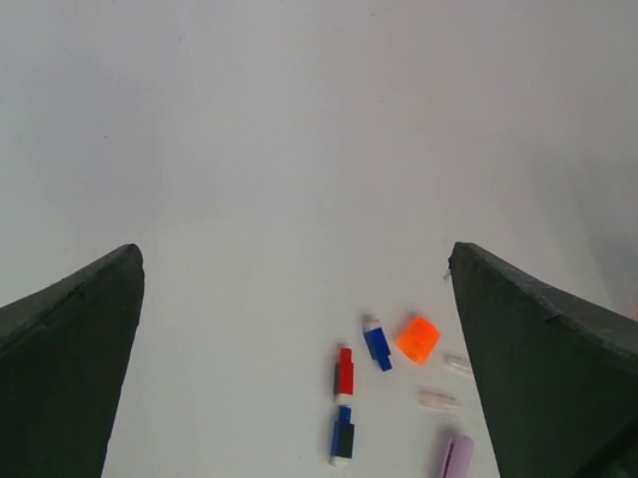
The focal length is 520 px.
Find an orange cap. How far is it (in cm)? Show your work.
Location: (419, 336)
Edge pixels: (407, 355), (432, 323)
Apparent size = √((432 − 407)² + (355 − 323)²) = 41 px
Physical size ≈ 3.5 cm
Depth = focal length × physical size ÷ apparent size = 520 × 3.5 ÷ 41 = 44.4 cm
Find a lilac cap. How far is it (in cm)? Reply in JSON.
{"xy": [461, 447], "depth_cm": 40.6}
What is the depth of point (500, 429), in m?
0.113
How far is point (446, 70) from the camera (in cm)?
57.1
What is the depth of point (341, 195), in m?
0.468
